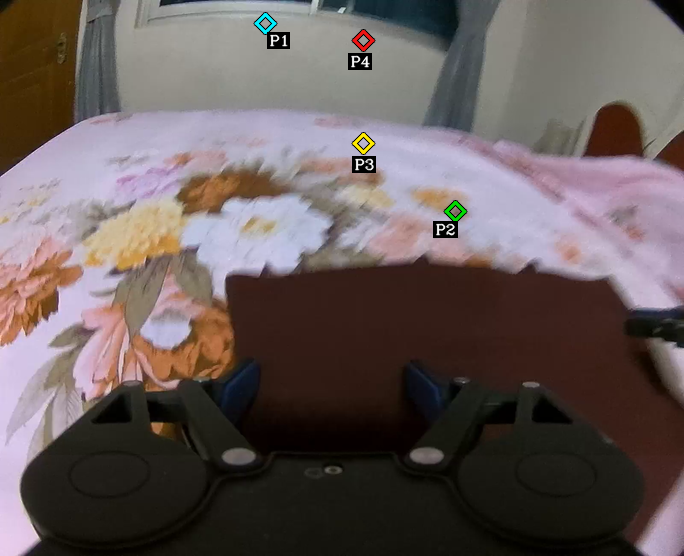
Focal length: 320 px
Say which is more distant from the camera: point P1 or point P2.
point P1
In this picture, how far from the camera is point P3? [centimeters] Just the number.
57.3
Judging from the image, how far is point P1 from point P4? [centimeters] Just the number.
48.8
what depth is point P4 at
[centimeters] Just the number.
122.2
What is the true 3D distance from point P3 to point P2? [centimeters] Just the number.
28.8
